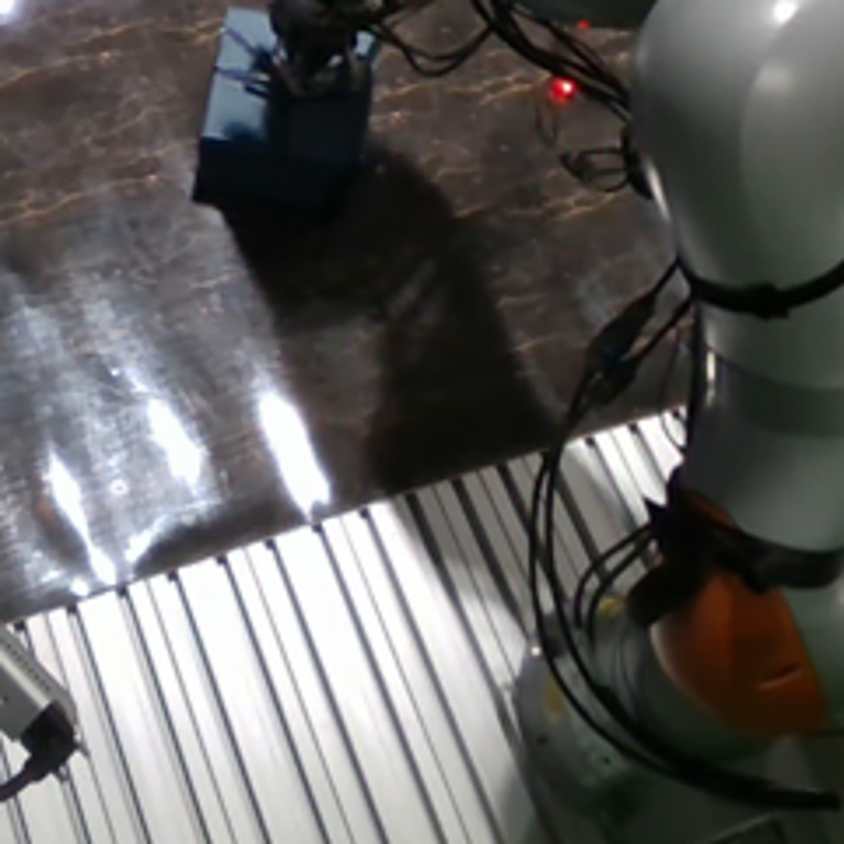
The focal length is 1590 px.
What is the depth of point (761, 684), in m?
0.943
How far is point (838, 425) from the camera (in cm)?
88.5
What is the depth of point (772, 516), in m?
0.915
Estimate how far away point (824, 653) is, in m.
0.936
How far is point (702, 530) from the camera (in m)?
0.948
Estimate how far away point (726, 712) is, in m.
0.957
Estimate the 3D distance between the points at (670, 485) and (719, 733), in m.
0.152
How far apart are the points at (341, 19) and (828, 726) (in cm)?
64.8
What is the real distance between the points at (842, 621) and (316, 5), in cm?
62.5
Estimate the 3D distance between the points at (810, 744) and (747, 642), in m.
0.089
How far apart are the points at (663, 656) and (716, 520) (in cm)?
9.8
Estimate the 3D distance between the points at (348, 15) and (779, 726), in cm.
63.5
